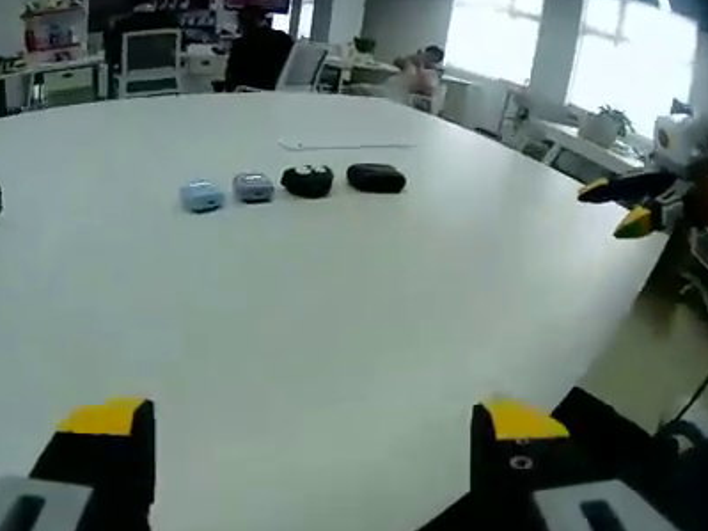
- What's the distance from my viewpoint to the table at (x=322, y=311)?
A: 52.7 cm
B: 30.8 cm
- B: 30.8 cm
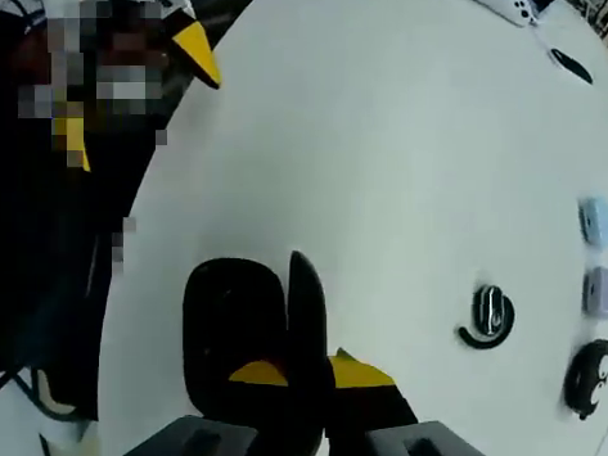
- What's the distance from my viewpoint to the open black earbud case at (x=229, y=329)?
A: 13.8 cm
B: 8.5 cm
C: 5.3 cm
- A: 13.8 cm
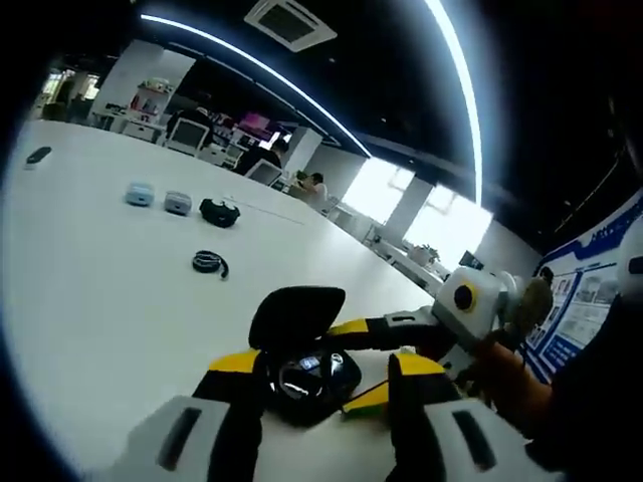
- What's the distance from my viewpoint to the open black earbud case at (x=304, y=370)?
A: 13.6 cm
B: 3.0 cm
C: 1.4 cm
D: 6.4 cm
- A: 13.6 cm
